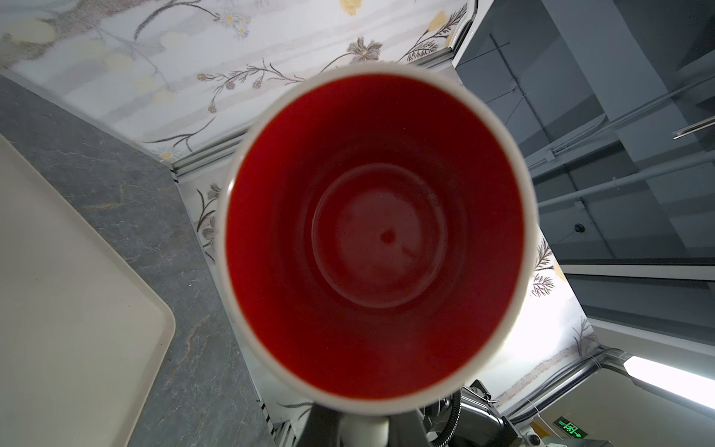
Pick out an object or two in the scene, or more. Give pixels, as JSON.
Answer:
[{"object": "beige tray", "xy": [58, 289]}]

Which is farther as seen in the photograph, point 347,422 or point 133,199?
point 133,199

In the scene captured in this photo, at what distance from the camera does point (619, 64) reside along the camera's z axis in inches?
60.51

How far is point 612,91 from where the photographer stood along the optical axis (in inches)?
63.53

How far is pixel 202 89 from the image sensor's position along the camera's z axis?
22.03 inches

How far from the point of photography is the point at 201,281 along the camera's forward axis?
0.58 m

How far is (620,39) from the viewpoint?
1492 millimetres

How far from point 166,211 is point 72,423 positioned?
0.42 m

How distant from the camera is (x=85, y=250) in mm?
341

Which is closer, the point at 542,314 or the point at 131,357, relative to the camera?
the point at 131,357

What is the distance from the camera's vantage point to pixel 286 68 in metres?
0.62

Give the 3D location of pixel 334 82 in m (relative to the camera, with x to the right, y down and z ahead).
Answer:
(-0.007, -0.034, 0.065)

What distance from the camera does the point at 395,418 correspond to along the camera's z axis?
0.06 meters

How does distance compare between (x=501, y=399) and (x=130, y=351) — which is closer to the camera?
(x=130, y=351)

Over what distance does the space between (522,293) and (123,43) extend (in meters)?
0.62

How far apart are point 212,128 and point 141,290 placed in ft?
1.43

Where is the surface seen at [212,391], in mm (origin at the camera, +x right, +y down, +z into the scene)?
(-278, 295, 462)

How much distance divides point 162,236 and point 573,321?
114.8cm
